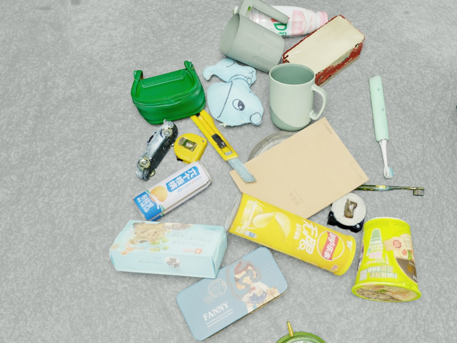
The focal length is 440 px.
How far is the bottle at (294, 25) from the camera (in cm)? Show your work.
Opposite edges: (248, 17), (328, 18)
Physical size across the view ≈ 16.9 cm
Size in the image = √((328 - 248)² + (18 - 17)²) = 80 px
Depth = focal length × physical size / size in the image = 440 × 16.9 / 80 = 92.9 cm
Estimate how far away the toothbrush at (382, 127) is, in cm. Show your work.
Opposite edges: (374, 75), (387, 178)
Physical size across the view ≈ 20.6 cm
Size in the image = √((387 - 374)² + (178 - 75)²) = 104 px
Depth = focal length × physical size / size in the image = 440 × 20.6 / 104 = 87.2 cm
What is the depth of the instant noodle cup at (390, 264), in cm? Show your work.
Opposite edges: (386, 217), (386, 301)
Physical size across the view ≈ 14.4 cm
Size in the image = 301 - 217 = 84 px
Depth = focal length × physical size / size in the image = 440 × 14.4 / 84 = 75.4 cm
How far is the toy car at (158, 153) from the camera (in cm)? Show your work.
Opposite edges: (173, 122), (138, 177)
Physical size across the view ≈ 12.1 cm
Size in the image = √((173 - 138)² + (177 - 122)²) = 65 px
Depth = focal length × physical size / size in the image = 440 × 12.1 / 65 = 81.9 cm
